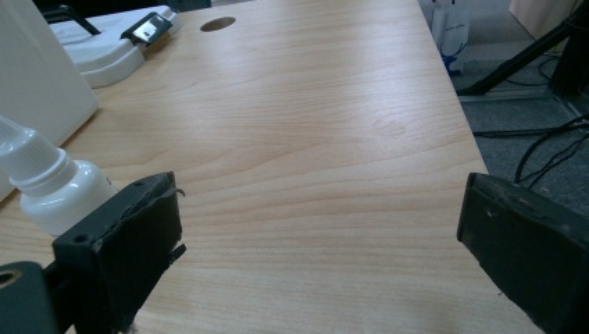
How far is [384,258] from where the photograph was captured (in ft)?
0.412

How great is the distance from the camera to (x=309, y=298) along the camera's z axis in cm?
11.9

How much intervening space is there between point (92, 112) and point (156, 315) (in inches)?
8.29

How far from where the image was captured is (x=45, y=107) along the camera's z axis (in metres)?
0.223

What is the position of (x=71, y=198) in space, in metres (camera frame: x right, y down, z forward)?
(-0.088, 0.013, 0.119)

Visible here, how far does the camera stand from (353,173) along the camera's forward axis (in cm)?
16.3

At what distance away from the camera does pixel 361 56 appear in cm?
26.0

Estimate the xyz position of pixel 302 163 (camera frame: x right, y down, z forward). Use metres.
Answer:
(0.005, -0.002, 0.176)

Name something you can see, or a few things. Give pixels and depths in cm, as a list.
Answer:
- bottle [53, 188]: 11.7 cm

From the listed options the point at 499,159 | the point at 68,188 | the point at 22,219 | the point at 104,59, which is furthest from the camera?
the point at 499,159

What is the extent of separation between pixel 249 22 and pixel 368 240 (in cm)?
34.5

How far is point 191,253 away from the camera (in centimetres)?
14.5

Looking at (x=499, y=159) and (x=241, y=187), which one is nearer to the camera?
(x=241, y=187)

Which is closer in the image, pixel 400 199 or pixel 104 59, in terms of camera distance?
pixel 400 199

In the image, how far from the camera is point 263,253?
138 millimetres

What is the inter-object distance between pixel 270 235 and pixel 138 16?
0.398m

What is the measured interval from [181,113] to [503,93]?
1.414 metres

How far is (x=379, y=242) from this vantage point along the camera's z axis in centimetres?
13.1
